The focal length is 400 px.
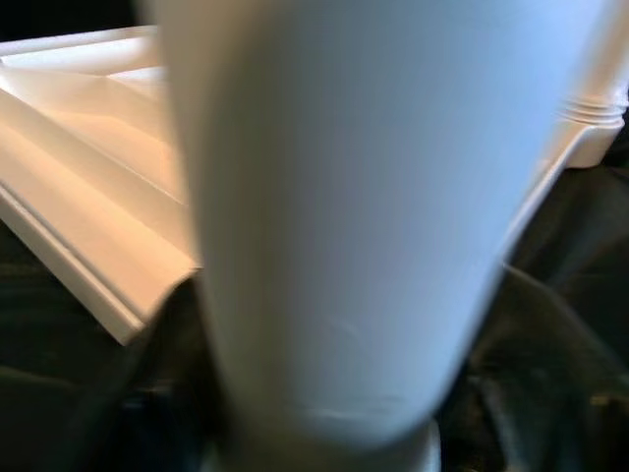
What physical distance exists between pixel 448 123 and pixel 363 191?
1.7cm

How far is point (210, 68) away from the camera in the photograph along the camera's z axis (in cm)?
5.6

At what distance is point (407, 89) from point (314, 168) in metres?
0.018

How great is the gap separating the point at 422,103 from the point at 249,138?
2.7 centimetres

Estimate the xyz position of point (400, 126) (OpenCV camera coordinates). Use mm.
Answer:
(13, -16, 61)

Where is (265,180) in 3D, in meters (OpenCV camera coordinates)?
(-0.008, -0.008, 0.064)

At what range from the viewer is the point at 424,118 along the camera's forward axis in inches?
2.38

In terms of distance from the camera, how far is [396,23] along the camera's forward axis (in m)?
0.052

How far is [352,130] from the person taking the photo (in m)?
0.061

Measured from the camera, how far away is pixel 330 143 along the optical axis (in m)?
0.062

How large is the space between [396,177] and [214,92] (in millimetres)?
31

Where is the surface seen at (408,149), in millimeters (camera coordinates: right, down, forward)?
(15, -13, 62)

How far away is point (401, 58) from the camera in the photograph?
55mm

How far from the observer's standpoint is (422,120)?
61 mm

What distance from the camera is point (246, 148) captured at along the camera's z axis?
62 millimetres

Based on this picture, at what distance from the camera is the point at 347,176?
6.3cm
